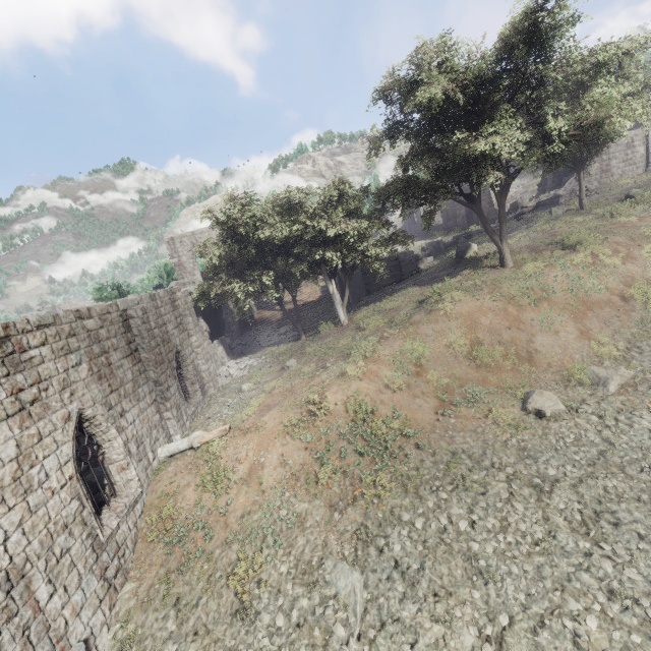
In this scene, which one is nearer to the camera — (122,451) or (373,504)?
(373,504)

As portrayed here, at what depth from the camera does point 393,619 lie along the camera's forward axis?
6.88 metres

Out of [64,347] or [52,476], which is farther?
[64,347]

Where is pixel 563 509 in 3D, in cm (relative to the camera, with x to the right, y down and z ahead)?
(600, 464, 822)

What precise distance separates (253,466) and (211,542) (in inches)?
89.1

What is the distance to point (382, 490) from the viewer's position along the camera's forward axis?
9.26 meters

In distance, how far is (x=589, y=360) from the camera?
41.6 ft

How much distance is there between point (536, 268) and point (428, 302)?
553cm

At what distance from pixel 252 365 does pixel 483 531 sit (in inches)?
627

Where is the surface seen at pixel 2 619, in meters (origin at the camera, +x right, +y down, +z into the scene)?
(-5.76, 5.25, 5.80)

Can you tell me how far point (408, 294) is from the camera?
20656mm

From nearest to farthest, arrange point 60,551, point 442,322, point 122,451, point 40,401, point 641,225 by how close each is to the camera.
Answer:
point 60,551 < point 40,401 < point 122,451 < point 442,322 < point 641,225

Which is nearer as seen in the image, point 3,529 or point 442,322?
point 3,529

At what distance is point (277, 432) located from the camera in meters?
11.3

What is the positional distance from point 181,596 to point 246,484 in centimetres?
292

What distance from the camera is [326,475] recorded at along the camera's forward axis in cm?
977

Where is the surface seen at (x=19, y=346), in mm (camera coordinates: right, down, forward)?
(-7215, 492, 7684)

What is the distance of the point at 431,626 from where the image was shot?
21.9 feet

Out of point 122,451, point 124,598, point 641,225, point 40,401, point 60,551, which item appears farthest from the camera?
point 641,225

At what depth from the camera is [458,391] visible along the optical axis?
40.9 ft

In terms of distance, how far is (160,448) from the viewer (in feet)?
39.7

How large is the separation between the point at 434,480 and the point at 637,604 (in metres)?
4.31

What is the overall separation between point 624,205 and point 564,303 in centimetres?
1089
